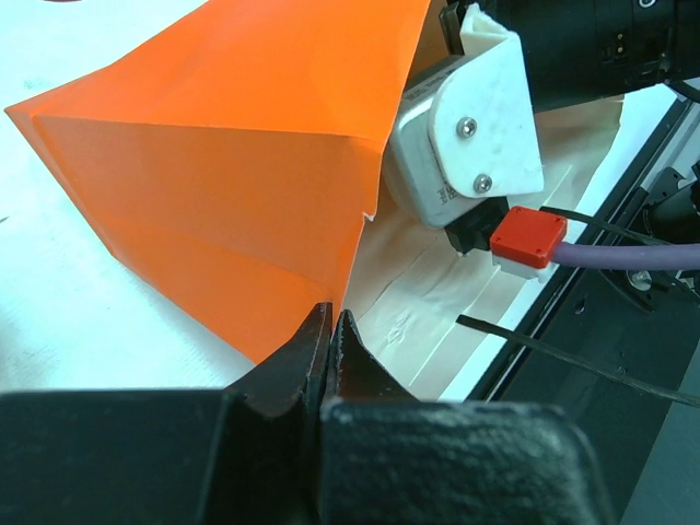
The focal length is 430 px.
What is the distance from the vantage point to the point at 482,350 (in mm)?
367

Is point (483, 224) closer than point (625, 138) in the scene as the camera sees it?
Yes

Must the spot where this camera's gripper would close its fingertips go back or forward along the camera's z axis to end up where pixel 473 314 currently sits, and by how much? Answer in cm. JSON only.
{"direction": "forward", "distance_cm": 22.4}

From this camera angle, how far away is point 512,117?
126mm

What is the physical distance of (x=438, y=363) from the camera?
13.87 inches

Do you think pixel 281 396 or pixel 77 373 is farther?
pixel 77 373

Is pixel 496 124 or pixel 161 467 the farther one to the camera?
pixel 496 124

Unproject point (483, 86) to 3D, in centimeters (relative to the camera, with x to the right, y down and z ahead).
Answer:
(3.9, -5.1, 12.1)

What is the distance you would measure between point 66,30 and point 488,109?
1.406ft

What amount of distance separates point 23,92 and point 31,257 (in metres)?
0.151

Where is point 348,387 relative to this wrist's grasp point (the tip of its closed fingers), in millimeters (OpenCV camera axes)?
(5, 5, -70)

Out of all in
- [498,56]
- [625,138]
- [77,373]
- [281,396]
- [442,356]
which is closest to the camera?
[281,396]

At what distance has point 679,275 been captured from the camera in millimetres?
454

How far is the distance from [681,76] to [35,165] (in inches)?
16.05

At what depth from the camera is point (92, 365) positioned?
0.950ft

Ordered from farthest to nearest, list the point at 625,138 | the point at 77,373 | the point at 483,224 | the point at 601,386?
the point at 625,138 → the point at 601,386 → the point at 77,373 → the point at 483,224

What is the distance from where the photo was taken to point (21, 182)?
0.324 metres

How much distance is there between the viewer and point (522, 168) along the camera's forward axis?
132 mm

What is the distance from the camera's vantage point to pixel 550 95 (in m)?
0.177

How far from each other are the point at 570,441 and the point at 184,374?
1.009ft

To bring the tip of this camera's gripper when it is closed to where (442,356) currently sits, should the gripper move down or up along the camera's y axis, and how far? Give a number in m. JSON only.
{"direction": "down", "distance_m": 0.056}

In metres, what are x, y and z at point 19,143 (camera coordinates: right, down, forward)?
(-0.258, -0.097, 0.334)

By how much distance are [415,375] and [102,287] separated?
245 mm

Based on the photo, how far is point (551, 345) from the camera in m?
0.386

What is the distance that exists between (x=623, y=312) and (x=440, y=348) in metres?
0.208

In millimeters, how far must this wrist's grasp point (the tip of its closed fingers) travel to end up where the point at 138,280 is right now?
227

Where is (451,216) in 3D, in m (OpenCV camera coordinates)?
(0.033, -0.017, 0.139)
